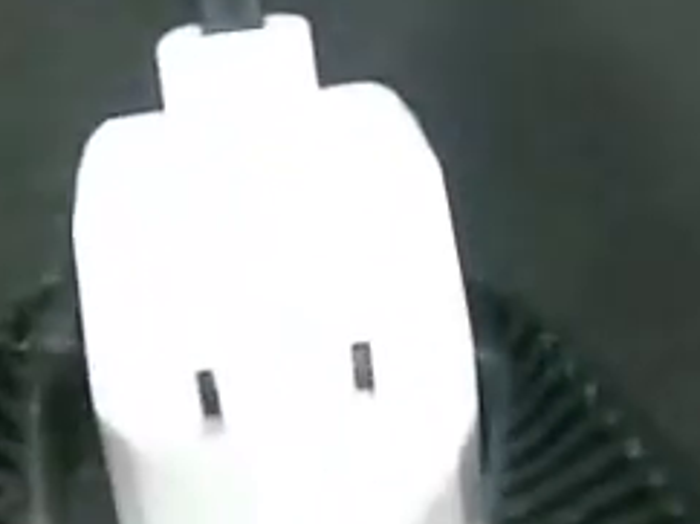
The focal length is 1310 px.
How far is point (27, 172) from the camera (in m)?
0.166
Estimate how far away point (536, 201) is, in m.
0.169
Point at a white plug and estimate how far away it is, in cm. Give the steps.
Position in the image: (276, 325)
Edges: (94, 390), (471, 327)
Apparent size = sqrt((471 - 94)**2 + (390 - 327)**2) = 382 px
Real size ~ 3.3 cm
Distance = focal length * real size / apparent size = 1310 * 3.3 / 382 = 11.3 cm
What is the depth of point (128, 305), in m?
0.114
